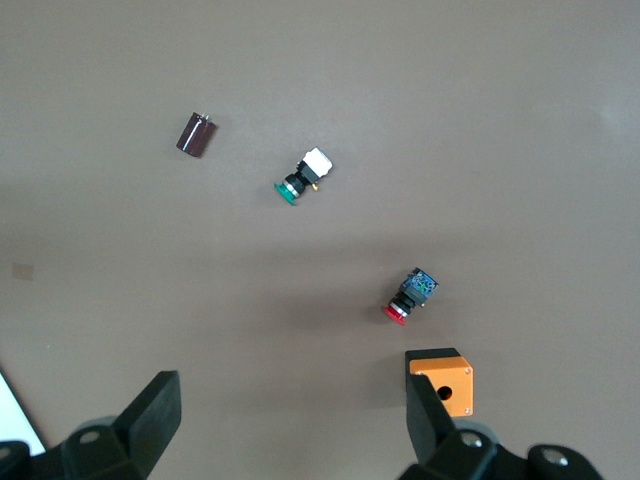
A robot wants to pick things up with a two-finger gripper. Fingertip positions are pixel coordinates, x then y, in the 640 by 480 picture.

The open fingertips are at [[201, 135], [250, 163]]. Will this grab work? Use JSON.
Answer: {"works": false, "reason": "finger_hits_object"}

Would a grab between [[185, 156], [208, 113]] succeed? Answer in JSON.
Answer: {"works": true}

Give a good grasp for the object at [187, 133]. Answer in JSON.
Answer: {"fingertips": [[181, 126], [214, 145]]}

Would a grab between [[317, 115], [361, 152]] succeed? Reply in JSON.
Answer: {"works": false, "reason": "misses"}

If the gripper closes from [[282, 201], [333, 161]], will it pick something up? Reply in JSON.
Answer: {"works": true}

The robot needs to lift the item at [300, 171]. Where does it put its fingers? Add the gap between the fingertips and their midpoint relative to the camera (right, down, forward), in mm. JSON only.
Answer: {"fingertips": [[289, 162], [321, 194]], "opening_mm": 61, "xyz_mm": [-22, -86, 526]}

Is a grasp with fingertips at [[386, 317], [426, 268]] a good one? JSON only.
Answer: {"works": true}

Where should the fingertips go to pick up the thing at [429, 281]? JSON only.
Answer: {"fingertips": [[392, 283], [426, 305]]}

